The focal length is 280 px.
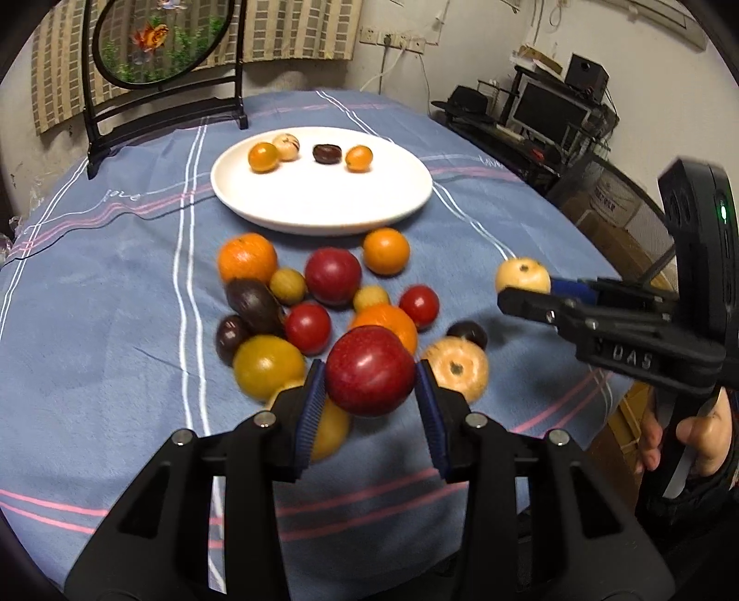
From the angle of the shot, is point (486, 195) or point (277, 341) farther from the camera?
point (486, 195)

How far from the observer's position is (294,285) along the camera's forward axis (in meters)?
0.193

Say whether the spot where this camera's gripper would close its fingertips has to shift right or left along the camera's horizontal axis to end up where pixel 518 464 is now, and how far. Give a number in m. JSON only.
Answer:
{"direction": "right", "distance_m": 0.042}

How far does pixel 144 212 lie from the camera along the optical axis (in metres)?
0.251

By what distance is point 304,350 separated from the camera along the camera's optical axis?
17.1 centimetres

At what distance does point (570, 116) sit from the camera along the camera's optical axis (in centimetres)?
91.6

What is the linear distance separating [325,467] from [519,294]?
5.80 inches

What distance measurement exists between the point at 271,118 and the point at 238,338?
517 millimetres

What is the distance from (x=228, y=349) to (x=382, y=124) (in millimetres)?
507

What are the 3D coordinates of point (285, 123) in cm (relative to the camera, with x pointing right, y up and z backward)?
(-16.0, 32.6, -45.6)

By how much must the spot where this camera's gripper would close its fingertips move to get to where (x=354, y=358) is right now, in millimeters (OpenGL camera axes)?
(-5, 11, 25)

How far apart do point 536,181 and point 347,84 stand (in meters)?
0.912

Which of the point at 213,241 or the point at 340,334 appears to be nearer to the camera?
the point at 340,334

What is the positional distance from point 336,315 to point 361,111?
1.714 feet

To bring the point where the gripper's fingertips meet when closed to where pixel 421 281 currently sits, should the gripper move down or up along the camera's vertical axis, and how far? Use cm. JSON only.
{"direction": "up", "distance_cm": 4.5}

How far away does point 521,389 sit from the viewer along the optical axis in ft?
0.579

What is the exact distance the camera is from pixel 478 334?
18.7cm

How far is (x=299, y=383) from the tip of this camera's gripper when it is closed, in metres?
0.039

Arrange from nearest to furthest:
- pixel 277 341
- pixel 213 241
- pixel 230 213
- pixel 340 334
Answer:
1. pixel 277 341
2. pixel 340 334
3. pixel 213 241
4. pixel 230 213

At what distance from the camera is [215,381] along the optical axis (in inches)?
6.08

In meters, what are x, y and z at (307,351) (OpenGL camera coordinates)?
(-0.039, -0.036, -0.172)

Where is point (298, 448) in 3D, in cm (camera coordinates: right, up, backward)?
(-2.0, -4.3, -6.9)

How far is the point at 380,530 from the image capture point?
0.354 ft

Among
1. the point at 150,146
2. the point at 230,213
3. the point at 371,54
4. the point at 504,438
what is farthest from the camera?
the point at 371,54

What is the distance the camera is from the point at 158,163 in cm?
31.6

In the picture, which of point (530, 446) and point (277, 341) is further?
point (277, 341)

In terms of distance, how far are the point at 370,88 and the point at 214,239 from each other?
4.025 feet
